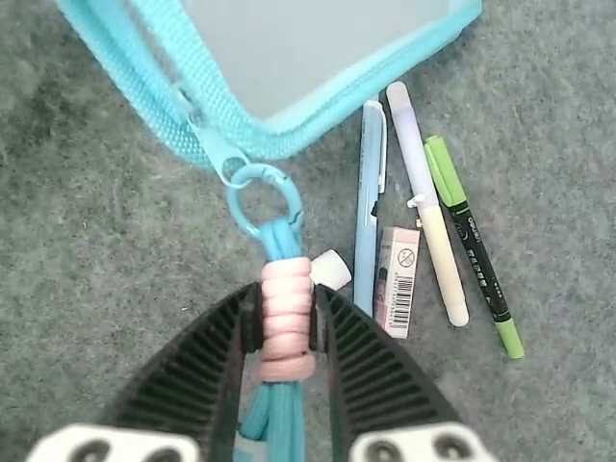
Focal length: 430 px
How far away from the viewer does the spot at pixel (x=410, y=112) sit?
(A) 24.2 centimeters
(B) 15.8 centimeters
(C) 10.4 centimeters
(A) 24.2 centimeters
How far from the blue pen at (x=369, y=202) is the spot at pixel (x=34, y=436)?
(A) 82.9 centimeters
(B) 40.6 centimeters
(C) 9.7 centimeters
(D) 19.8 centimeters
(D) 19.8 centimeters
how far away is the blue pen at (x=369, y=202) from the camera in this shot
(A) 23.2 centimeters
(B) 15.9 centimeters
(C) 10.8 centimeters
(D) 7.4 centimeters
(A) 23.2 centimeters
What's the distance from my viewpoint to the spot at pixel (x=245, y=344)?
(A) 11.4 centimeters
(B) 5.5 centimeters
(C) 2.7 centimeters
(A) 11.4 centimeters
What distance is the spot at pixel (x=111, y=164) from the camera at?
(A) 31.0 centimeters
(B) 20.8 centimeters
(B) 20.8 centimeters
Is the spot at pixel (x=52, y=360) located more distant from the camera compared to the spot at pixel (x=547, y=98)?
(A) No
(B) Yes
(A) No
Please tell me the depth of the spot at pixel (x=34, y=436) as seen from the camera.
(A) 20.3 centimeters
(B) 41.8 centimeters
(A) 20.3 centimeters
